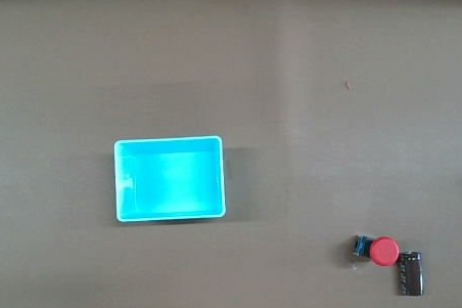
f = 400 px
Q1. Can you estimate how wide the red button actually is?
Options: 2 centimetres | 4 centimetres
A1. 4 centimetres

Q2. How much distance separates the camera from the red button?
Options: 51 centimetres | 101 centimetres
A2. 51 centimetres

